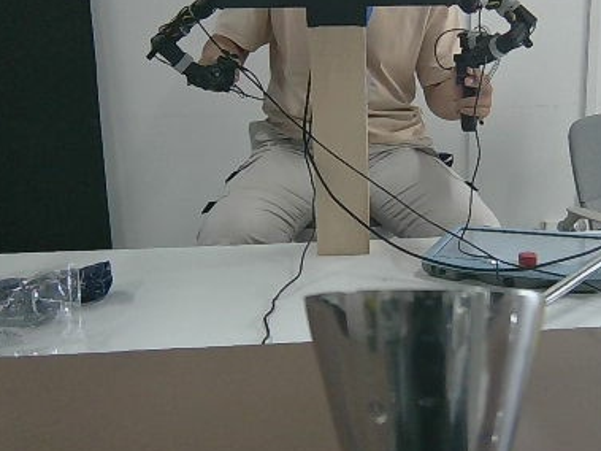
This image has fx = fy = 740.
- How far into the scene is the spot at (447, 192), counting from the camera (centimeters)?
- 154 cm
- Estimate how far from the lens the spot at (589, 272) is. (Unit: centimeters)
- 101 cm
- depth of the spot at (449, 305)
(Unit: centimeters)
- 13 cm
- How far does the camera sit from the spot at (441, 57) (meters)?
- 1.73 m
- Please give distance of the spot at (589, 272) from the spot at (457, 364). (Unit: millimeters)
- 961 mm
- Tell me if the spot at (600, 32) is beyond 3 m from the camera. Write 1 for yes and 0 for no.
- 0
